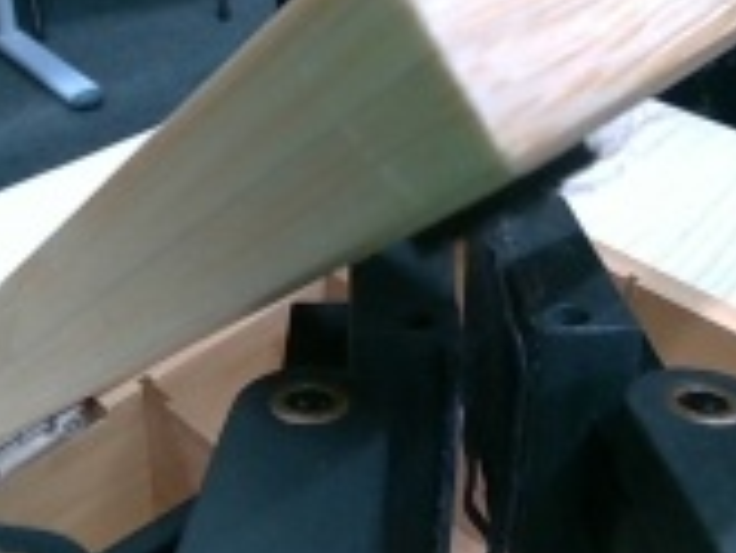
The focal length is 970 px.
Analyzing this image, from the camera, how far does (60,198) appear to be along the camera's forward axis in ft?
1.517

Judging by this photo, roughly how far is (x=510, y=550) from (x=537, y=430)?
0.012m

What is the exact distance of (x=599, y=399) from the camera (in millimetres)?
76

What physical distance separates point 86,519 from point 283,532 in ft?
0.741

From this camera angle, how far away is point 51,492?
9.93 inches

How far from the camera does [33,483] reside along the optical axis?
246 millimetres

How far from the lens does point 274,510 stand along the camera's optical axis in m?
0.062

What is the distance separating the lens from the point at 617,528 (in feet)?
0.250

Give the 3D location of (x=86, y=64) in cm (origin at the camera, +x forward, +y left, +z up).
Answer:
(200.3, 58.9, 44.6)

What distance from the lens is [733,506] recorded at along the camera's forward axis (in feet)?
0.204

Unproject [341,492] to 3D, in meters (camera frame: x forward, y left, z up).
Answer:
(0.064, 0.002, -0.014)

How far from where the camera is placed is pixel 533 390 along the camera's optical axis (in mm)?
76

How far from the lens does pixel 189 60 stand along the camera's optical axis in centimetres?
203.8

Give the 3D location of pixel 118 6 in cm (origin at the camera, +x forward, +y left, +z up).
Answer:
(225.6, 59.2, 64.2)
